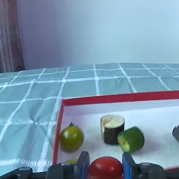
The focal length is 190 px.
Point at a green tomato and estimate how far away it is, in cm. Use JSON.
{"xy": [71, 138], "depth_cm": 25.2}
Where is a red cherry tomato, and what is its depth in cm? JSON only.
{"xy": [105, 170], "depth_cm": 13.2}
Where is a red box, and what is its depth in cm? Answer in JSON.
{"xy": [131, 97], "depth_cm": 35.9}
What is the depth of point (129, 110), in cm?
36.2
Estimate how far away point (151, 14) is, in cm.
101.9
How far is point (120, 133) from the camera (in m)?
0.255
